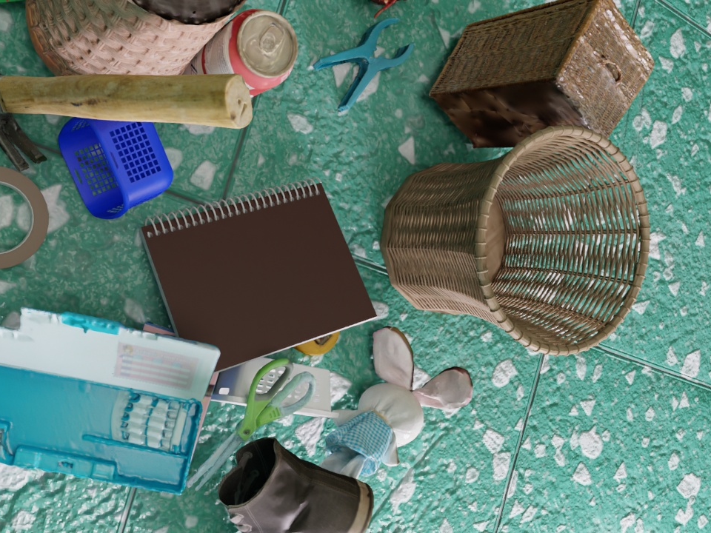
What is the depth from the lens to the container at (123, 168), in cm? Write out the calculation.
Edges: (75, 117), (120, 217)
Physical size parallel to the image plane ~ 10.1 cm
Size in the image = sqrt((120 - 75)**2 + (217 - 117)**2) = 110 px
Focal length ~ 680 px
Distance = focal length * physical size / size in the image = 680 * 10.1 / 110 = 62.4 cm
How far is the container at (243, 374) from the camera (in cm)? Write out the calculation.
Edges: (218, 377), (330, 394)
Physical size parallel to the image plane ~ 12.2 cm
Size in the image = sqrt((330 - 218)**2 + (394 - 377)**2) = 113 px
Distance = focal length * physical size / size in the image = 680 * 12.2 / 113 = 73.4 cm
